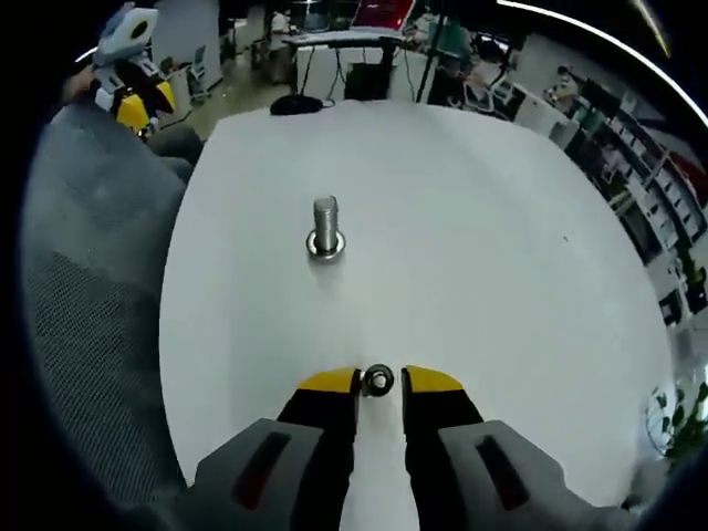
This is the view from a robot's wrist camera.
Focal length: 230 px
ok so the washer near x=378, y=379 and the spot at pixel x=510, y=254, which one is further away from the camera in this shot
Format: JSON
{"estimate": "spot at pixel x=510, y=254"}
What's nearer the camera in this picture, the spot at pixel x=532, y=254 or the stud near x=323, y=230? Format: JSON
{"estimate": "stud near x=323, y=230"}
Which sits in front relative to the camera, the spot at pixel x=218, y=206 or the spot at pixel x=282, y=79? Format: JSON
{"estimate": "spot at pixel x=218, y=206"}
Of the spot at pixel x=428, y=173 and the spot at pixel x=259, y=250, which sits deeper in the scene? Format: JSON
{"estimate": "spot at pixel x=428, y=173"}
